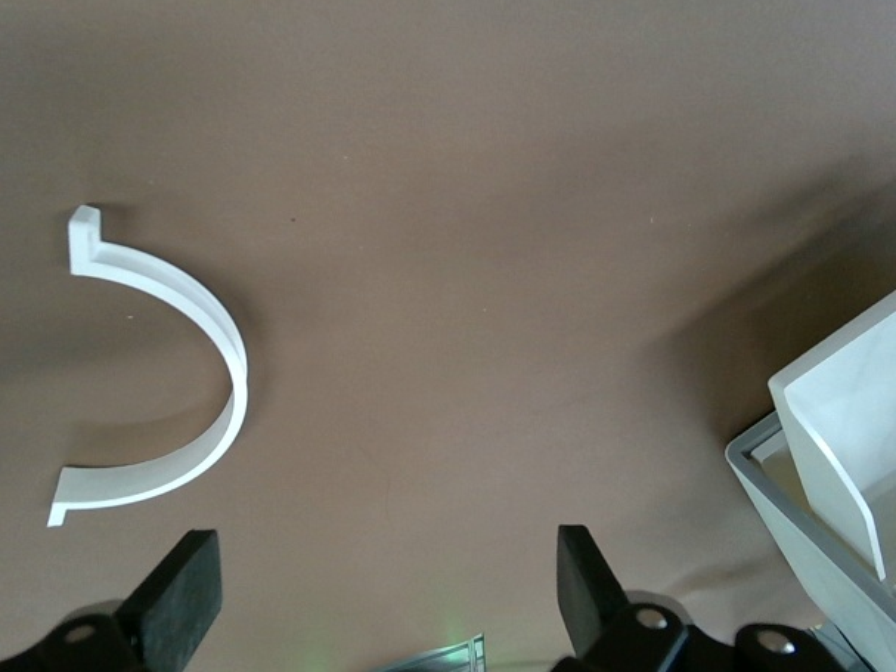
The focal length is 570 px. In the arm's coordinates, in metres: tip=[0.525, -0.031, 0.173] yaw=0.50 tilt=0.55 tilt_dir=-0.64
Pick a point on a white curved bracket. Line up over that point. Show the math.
White curved bracket: at (87, 488)
Spot straight below the gripper: (322, 264)
Offset right in the picture ~ -0.151 m
Offset up in the picture ~ -0.114 m
Picture right, in the arm's axes = (cos(yaw), sin(yaw)) = (cos(0.50), sin(0.50)) = (0.878, 0.479)
Picture up, in the arm's axes = (-sin(yaw), cos(yaw)) = (-0.479, 0.878)
Move = offset right * picture right + offset up * picture up = -0.151 * (0.878, 0.479) + (-0.114) * (-0.479, 0.878) = (-0.078, -0.172) m
Goal = tip + move = (0.525, -0.031) + (-0.078, -0.172) = (0.447, -0.203) m
Length of the move = sqrt((-0.078)**2 + (-0.172)**2) = 0.189 m
Lined up already (within 0.02 m)? 0.189 >= 0.02, so no
